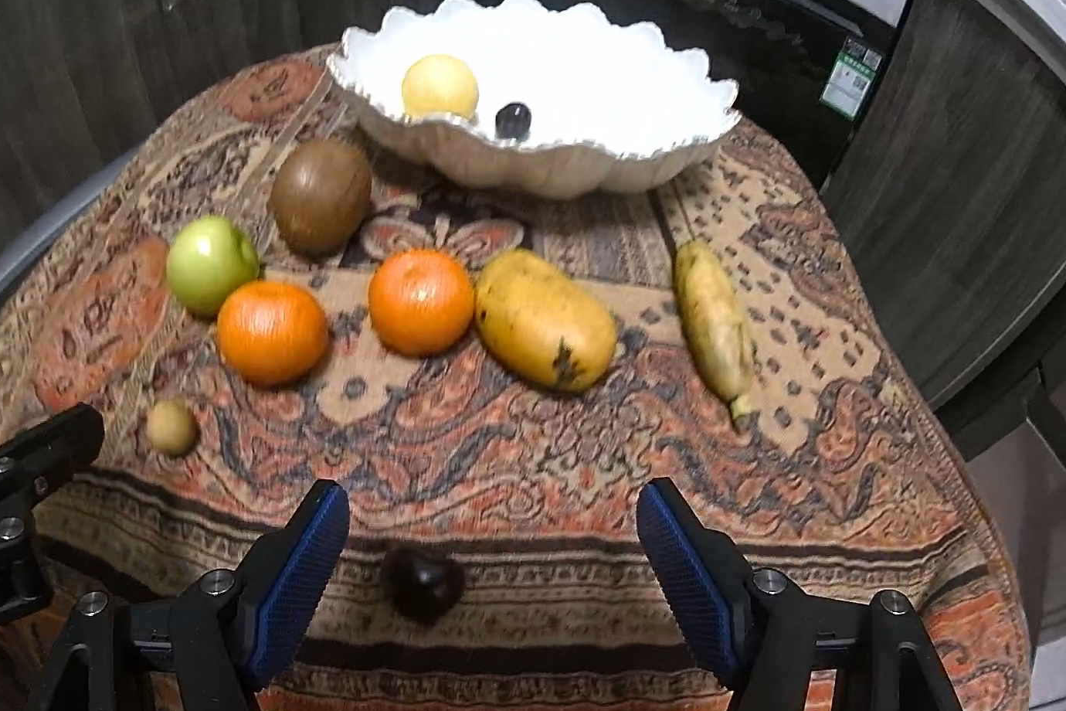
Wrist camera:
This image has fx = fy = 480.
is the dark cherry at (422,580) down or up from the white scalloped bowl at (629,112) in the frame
down
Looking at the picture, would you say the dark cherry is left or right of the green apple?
right
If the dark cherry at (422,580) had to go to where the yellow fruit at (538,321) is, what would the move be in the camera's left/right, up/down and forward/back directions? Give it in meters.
0.039 right; 0.082 up; 0.048 forward
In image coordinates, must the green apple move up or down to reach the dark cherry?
down
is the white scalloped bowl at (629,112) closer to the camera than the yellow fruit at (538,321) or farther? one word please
farther
